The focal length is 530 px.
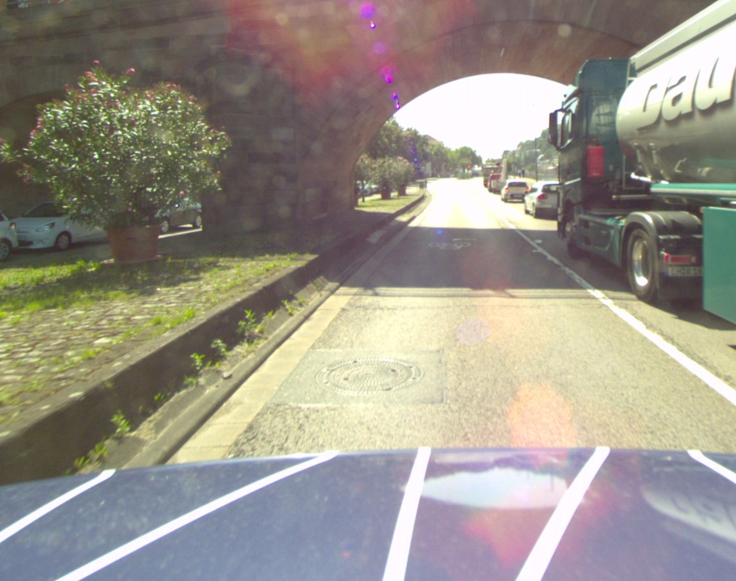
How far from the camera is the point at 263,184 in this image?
1347 cm

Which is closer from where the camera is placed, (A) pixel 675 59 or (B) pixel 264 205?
(A) pixel 675 59

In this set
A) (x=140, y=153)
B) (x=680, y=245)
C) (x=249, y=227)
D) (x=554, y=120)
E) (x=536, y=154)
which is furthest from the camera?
(x=536, y=154)

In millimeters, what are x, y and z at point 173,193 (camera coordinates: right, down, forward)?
(-2890, -1474, 8173)

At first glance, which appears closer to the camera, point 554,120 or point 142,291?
point 142,291

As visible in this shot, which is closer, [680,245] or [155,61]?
[680,245]

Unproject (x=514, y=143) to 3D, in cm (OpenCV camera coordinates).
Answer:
(1859, -1820, 6261)

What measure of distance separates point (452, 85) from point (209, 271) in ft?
46.6

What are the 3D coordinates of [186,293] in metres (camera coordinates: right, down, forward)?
(-2.14, 0.00, 6.75)

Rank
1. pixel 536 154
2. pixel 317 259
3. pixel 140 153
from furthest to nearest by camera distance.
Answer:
pixel 536 154
pixel 317 259
pixel 140 153

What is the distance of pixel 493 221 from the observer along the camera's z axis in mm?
20323

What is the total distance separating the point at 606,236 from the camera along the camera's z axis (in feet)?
24.5

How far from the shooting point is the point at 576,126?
29.2ft

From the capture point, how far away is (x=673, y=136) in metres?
5.31

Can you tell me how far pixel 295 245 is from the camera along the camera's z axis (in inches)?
442

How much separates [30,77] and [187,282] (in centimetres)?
1160

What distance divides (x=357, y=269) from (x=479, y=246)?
448 centimetres

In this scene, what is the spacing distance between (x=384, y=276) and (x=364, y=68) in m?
6.55

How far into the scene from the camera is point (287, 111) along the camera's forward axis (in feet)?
44.0

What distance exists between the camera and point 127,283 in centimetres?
776

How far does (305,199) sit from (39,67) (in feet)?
26.7

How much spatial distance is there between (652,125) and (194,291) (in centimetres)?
604

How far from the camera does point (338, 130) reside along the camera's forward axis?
1499 cm
